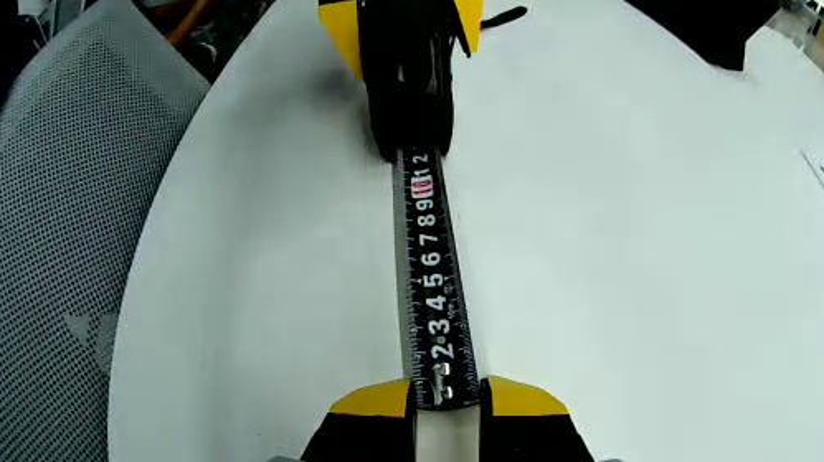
Please tell me the depth of the tape measure at (x=443, y=373) as seen from the camera. No need to be exact. Answer: 118 mm
Edge to edge, how wide is the tape measure at (x=443, y=373)? No need to be exact. Answer: 25 mm
